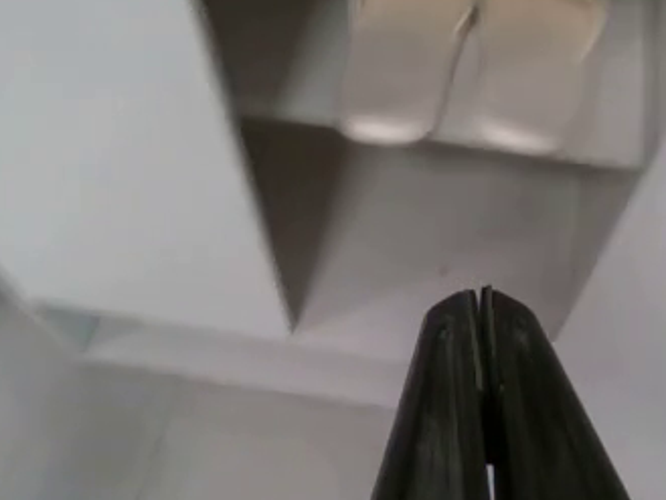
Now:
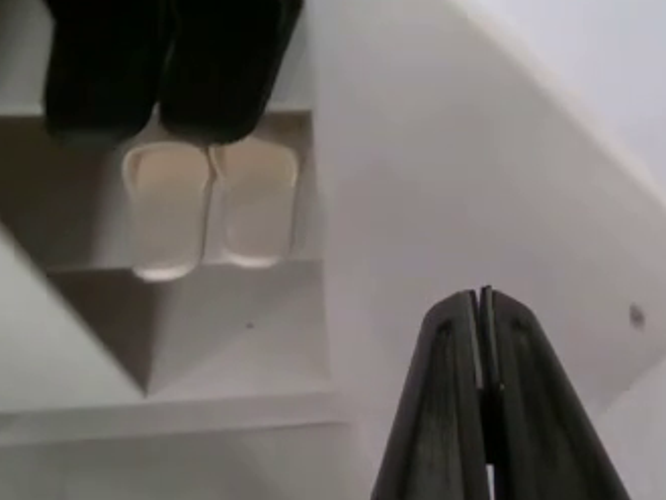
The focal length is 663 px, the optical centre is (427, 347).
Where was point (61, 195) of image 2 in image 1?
[258, 23]
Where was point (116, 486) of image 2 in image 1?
[228, 442]
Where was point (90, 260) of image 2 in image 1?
[280, 100]
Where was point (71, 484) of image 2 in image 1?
[176, 427]
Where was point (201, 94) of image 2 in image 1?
out of view
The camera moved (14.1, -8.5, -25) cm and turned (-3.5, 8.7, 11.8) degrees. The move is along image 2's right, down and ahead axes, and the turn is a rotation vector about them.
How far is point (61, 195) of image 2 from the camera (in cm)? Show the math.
Match in image 1: (258, 23)
Lens distortion: small
With the camera's turn undone = (258, 23) rotated by (3.5, -8.7, -11.8) degrees = (64, 6)
Disparity in y = 6 - 195 = -189 px
Pixels from centre = 6 - 347 = -341 px
Depth = (focal length · move down - pixels from centre · move ahead) / disparity = (663 · (-8.5) - (-341) · (-25)) / (-189) = (-5635.5 - 8525) / (-189) = -14160.5 / (-189) = 74.9 cm
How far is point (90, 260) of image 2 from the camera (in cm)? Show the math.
Match in image 1: (280, 100)
Lens distortion: small
With the camera's turn undone = (280, 100) rotated by (3.5, -8.7, -11.8) degrees = (109, 87)
Disparity in y = 87 - 260 = -173 px
Pixels from centre = 87 - 347 = -260 px
Depth = (focal length · move down - pixels from centre · move ahead) / disparity = (663 · (-8.5) - (-260) · (-25)) / (-173) = (-5635.5 - 6500) / (-173) = -12135.5 / (-173) = 70.1 cm
